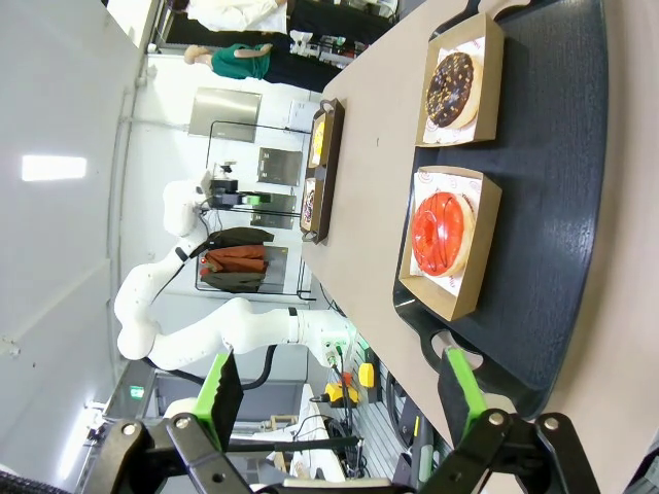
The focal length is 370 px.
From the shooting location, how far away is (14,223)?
1.814 meters

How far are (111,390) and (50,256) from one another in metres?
2.302

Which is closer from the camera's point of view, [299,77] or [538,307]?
[538,307]

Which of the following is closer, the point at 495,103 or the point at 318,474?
the point at 495,103

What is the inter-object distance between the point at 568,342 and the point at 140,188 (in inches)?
182.60

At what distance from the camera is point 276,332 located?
109.6 centimetres

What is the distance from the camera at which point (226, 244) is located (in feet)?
13.741

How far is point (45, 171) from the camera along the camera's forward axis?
2.157 meters

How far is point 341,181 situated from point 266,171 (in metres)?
3.708

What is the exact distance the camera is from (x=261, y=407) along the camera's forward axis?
4.786 m

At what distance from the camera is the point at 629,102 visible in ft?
0.620

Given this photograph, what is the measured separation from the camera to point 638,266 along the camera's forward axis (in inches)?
7.41

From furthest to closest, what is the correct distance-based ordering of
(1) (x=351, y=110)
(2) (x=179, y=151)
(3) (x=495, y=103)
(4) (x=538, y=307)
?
(2) (x=179, y=151), (1) (x=351, y=110), (3) (x=495, y=103), (4) (x=538, y=307)

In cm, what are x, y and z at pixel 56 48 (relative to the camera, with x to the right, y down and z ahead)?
(-197.0, -148.6, 184.7)

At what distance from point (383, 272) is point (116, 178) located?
4168 mm

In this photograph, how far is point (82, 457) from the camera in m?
2.766

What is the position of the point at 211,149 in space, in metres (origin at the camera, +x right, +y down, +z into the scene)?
(-1.422, -1.268, 4.189)

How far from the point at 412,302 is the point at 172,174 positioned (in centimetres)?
429.1

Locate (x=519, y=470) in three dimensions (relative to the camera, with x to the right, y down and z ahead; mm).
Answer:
(53, 60, 83)

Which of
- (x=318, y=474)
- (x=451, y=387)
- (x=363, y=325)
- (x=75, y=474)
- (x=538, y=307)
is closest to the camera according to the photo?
(x=451, y=387)

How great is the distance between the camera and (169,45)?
3929 mm

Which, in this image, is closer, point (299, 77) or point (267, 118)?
point (299, 77)

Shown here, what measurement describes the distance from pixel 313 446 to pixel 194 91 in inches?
172.13
